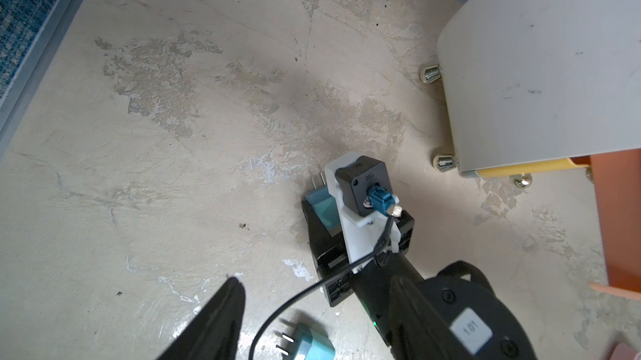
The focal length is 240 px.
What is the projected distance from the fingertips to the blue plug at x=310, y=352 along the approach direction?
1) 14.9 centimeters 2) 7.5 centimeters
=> 2)
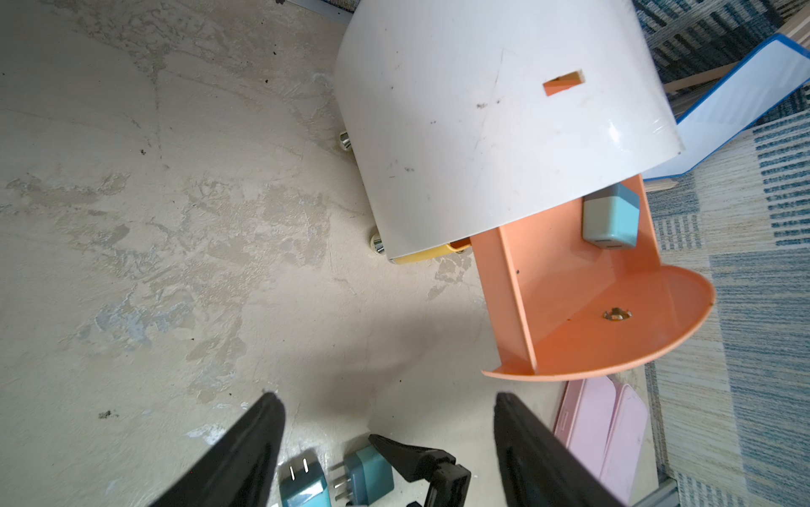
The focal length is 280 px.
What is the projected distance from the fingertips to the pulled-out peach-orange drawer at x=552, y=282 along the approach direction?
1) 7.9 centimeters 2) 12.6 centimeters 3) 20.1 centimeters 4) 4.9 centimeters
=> 2)
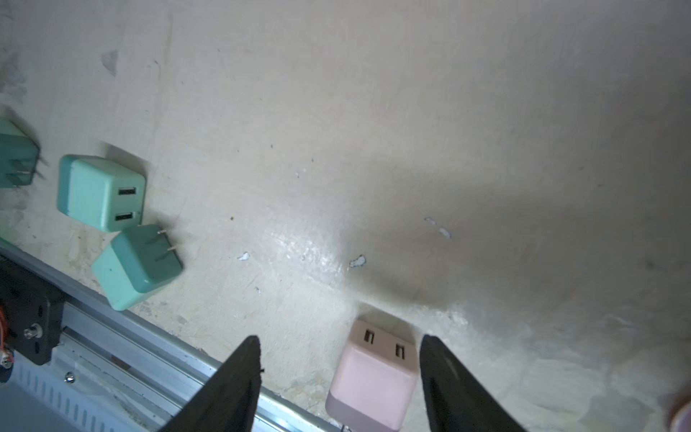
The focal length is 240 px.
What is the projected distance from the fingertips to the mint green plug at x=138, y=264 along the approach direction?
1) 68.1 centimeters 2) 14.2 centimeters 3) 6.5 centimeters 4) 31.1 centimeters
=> 3)
